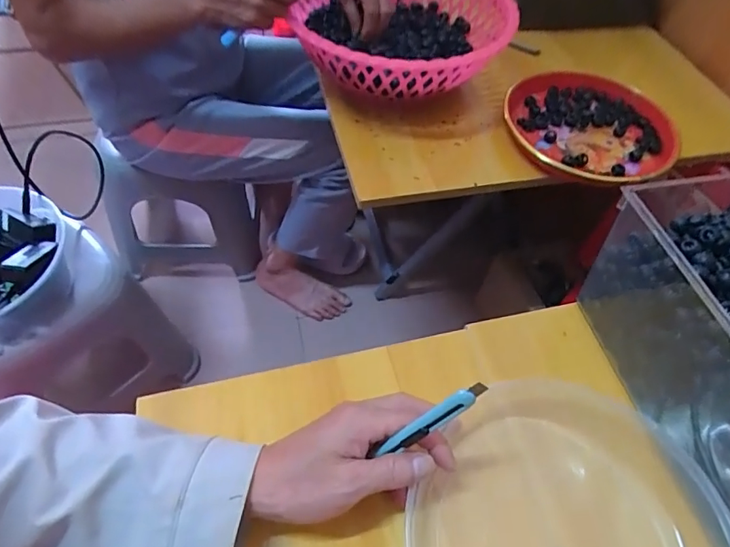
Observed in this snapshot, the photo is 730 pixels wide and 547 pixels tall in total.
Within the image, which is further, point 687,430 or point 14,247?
point 14,247

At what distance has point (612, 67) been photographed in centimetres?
94.8

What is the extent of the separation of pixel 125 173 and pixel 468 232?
25.88 inches

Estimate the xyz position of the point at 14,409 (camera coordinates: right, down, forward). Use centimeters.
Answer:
(-23.1, 9.0, 32.2)

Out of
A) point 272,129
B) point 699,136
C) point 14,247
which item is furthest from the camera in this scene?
point 699,136

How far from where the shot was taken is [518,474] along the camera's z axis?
0.39 meters

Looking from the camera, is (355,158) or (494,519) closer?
(494,519)

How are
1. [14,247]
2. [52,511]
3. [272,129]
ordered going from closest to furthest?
[52,511] → [14,247] → [272,129]

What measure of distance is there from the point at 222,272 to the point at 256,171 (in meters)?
0.35

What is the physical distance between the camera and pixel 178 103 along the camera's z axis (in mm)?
719

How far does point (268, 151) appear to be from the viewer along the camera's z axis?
77.2 centimetres

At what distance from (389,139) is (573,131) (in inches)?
10.24

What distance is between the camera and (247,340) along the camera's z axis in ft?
3.47

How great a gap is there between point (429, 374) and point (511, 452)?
97 millimetres

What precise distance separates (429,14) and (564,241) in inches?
19.63

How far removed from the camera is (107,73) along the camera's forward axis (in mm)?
679

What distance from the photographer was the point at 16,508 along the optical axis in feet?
0.96

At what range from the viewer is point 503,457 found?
1.295 feet

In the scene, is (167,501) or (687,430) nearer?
(167,501)

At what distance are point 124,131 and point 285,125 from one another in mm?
246

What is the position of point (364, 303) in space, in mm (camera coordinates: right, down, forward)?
(-1, 65, 1069)

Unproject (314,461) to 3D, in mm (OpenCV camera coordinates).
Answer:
(-33, 122, 316)

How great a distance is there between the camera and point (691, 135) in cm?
109.2
